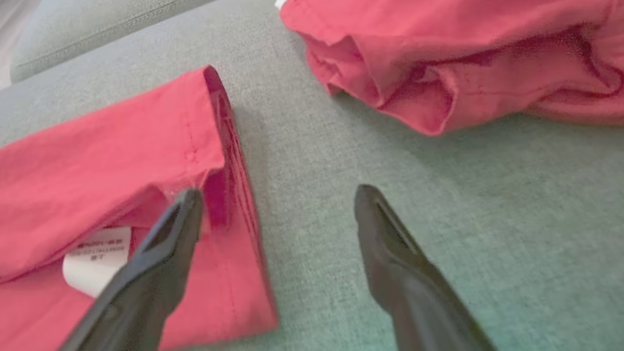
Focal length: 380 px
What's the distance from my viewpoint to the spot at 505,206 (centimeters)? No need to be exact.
Looks like 14 cm.
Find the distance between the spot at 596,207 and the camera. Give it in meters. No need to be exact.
It's roughly 0.14 m from the lens.
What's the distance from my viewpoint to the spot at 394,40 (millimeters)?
Looks like 126 mm.
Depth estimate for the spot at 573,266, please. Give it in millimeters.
Somewhere near 126 mm.
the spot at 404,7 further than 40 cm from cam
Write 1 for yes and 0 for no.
0
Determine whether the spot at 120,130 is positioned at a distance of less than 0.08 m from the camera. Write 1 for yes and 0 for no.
0
